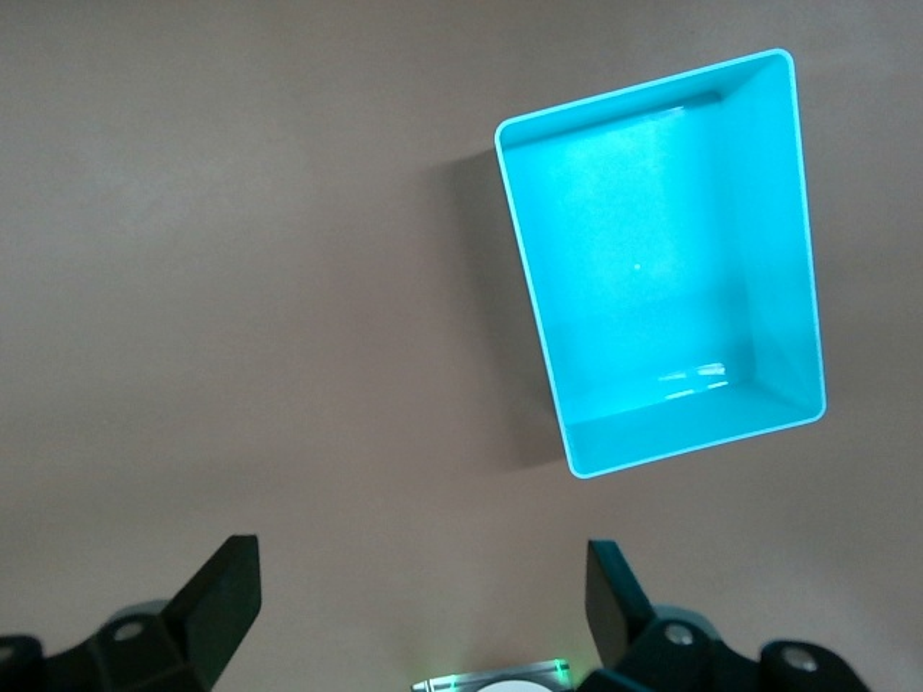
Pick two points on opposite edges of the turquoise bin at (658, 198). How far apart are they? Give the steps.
Real size: about 25.0 cm
Opposite edges: (531, 297), (808, 234)
Size in the image = sqrt((808 - 531)^2 + (297 - 234)^2) = 284 px
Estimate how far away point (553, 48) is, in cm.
52.0
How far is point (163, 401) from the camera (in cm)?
59.1
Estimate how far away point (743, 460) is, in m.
0.626
